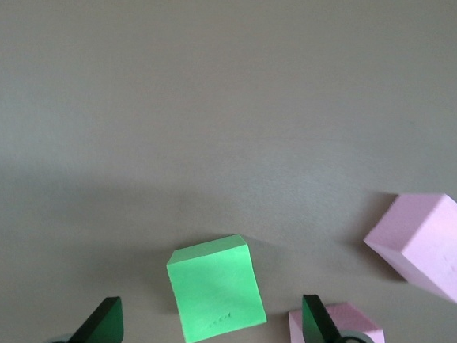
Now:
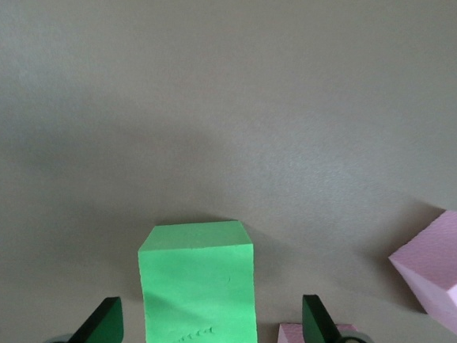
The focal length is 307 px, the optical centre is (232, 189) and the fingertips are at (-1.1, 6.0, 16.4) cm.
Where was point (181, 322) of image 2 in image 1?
[206, 313]
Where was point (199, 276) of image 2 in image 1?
[213, 276]
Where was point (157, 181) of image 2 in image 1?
[171, 216]
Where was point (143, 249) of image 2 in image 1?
[169, 263]
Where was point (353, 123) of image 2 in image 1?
[310, 143]
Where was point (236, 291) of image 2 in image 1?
[243, 282]
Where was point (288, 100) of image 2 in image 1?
[256, 136]
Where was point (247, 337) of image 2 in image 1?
[257, 316]
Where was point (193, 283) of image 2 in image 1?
[210, 281]
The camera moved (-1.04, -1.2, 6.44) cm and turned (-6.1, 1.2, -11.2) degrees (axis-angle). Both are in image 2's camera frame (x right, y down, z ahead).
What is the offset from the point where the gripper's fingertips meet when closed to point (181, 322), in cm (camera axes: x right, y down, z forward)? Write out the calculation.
Same point in image 1: (206, 313)
Lens distortion: small
Without the rotation = (206, 313) rotated by (6.1, -1.2, 11.2) degrees = (181, 269)
Disparity in y = 269 - 322 = -53 px
Pixels from centre = 269 - 189 = 80 px
Depth = (focal length * move down - pixels from centre * move ahead) / disparity = (307 * (-1.2) - 80 * 6.44) / (-53) = (-368.4 - 515.2) / (-53) = -883.6 / (-53) = 16.7 cm
Right of the camera = (x - centre x) * depth / focal length = (181 - 232) * 16.7 / 307 = -2.8 cm
Down from the camera = (y - centre y) * depth / focal length = (322 - 189) * 16.7 / 307 = 7.2 cm
Offset = (right, down, depth) - fingertips = (-2.8, 7.2, 16.7) - (-1.1, 6.0, 16.4) = (-1.7, 1.2, 0.3) cm
If I closed now, would that point be between the fingertips? maybe
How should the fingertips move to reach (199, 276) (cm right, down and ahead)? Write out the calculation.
Same point in image 1: (213, 276)
Lens distortion: small
Without the rotation = (213, 276) rotated by (6.1, -1.2, 11.2) degrees = (194, 236)
Disparity in y = 236 - 276 = -40 px
Pixels from centre = 236 - 189 = 47 px
Depth = (focal length * move down - pixels from centre * move ahead) / disparity = (307 * (-1.2) - 47 * 6.44) / (-40) = (-368.4 - 302.68) / (-40) = -671.08 / (-40) = 16.8 cm
Right of the camera = (x - centre x) * depth / focal length = (199 - 232) * 16.8 / 307 = -1.8 cm
Down from the camera = (y - centre y) * depth / focal length = (276 - 189) * 16.8 / 307 = 4.8 cm
Offset = (right, down, depth) - fingertips = (-1.8, 4.8, 16.8) - (-1.1, 6.0, 16.4) = (-0.7, -1.2, 0.4) cm
If I closed now, would that point be between the fingertips? maybe
